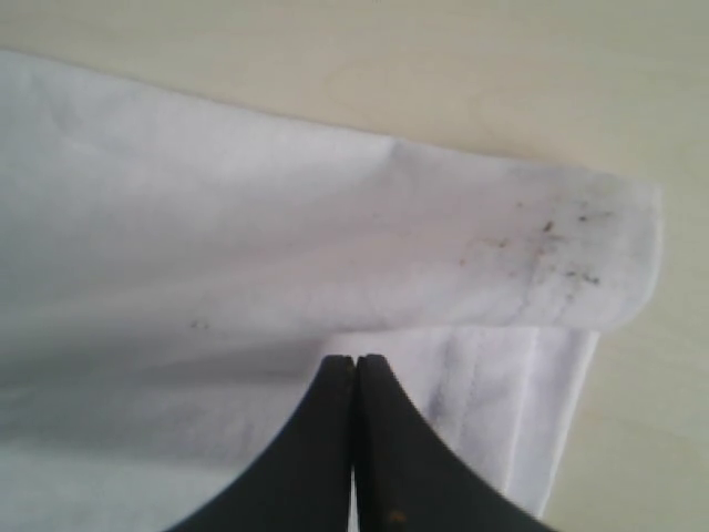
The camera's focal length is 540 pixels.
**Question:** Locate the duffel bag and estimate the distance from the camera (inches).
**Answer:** The camera can't see the duffel bag from here.

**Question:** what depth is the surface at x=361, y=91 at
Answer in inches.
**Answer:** The depth is 5.7 in.

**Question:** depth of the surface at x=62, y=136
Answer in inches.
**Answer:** The depth is 6.0 in.

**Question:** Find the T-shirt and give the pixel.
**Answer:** x=331, y=244

